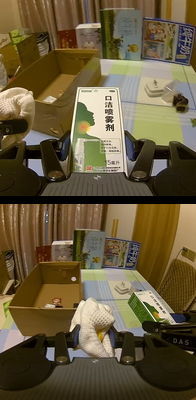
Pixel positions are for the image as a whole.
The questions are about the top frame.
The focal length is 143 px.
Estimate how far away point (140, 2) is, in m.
1.254
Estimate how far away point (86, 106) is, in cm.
14.8
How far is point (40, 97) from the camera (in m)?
0.539
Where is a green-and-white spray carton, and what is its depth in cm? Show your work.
Location: (98, 129)
Endpoints: (71, 130), (123, 130)
Size in pixels = 123 - 71 = 52 px
Physical size ≈ 4.8 cm
Depth = focal length · physical size / size in pixels = 143 · 4.8 / 52 = 13.2 cm
